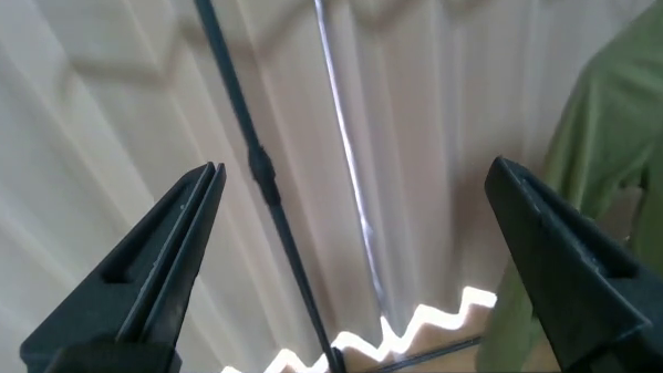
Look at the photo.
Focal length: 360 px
For this image, determine the depth of the surface at [218, 154].
A) 67.6 cm
B) 344.0 cm
C) 116.3 cm
D) 200.1 cm
A
Which sits further from the lens, the surface at [316, 352] or the surface at [576, 223]?
A) the surface at [316, 352]
B) the surface at [576, 223]
A
Find which of the surface at [113, 287] and the surface at [178, 210] lies farther from the camera.
A) the surface at [178, 210]
B) the surface at [113, 287]
A
I'd like the distance from the camera to the surface at [291, 209].
A) 135.8 cm
B) 83.0 cm
B
distance from camera to the surface at [551, 33]?
A) 286.6 cm
B) 67.4 cm
C) 139.0 cm
B
